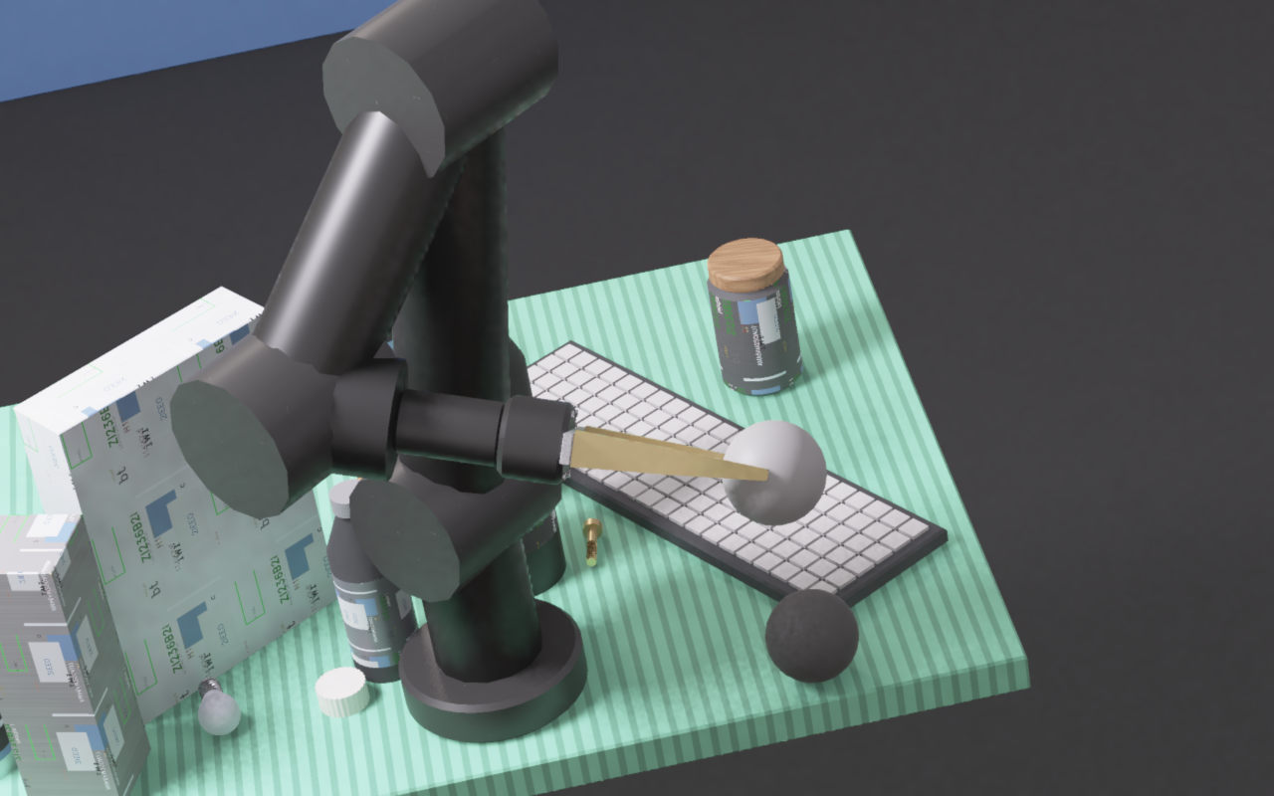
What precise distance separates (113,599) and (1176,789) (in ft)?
4.18

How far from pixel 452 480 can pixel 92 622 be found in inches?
10.93

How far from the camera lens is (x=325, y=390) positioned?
2.18m

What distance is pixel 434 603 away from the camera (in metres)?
2.46

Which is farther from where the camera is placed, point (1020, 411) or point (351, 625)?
point (1020, 411)

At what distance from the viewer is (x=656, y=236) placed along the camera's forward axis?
4.38 meters

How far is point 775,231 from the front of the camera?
4343mm

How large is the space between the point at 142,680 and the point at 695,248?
1.88 metres

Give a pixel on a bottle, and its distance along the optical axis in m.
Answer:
(366, 598), 2.518 m

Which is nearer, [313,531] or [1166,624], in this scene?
[313,531]

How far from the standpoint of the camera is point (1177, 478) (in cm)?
379.3

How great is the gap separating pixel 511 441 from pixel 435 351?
0.15 meters

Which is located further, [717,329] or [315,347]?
[717,329]

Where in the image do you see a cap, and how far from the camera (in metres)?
(342, 692), 2.532 metres

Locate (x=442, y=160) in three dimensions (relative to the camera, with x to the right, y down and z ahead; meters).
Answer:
(-0.120, -0.147, 2.160)

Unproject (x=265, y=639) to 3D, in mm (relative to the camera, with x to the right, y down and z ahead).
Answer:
(-278, 181, 2618)

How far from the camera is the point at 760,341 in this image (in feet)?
9.06

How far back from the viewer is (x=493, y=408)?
2204mm

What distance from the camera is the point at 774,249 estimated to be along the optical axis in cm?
276.1
